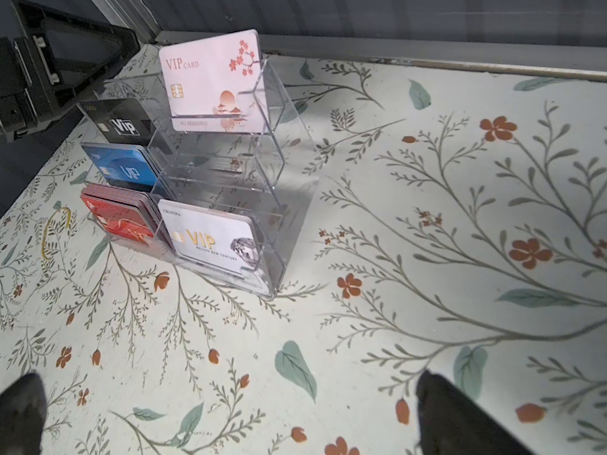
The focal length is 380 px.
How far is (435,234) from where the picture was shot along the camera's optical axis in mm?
235

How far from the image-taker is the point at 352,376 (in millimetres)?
218

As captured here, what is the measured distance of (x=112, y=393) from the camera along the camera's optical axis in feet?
0.875

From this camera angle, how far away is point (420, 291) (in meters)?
0.224

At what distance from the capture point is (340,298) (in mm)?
239

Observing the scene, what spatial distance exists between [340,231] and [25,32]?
0.731ft

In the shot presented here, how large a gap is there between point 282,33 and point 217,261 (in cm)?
29.0

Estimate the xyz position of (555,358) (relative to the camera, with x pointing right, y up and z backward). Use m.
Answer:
(0.105, -0.051, -0.193)

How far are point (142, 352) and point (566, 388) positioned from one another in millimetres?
242

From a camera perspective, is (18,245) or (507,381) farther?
(18,245)

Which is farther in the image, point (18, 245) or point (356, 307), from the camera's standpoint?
point (18, 245)

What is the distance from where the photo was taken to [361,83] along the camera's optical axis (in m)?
0.310

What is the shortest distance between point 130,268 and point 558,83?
329 mm

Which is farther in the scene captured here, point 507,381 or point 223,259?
point 223,259

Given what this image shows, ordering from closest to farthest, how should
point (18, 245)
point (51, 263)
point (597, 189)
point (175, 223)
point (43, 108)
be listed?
point (43, 108)
point (597, 189)
point (175, 223)
point (51, 263)
point (18, 245)

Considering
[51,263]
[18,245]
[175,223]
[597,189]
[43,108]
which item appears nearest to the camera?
[43,108]

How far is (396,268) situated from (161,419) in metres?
0.172

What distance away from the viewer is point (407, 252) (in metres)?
0.236

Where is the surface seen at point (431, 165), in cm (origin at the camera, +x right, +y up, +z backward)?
(7.8, 3.9, -25.5)

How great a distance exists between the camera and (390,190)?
258 mm

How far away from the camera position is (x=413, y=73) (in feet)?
0.962

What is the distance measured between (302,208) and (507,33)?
0.637 ft

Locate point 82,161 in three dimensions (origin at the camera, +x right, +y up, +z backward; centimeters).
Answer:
(-28.2, 7.7, -43.3)
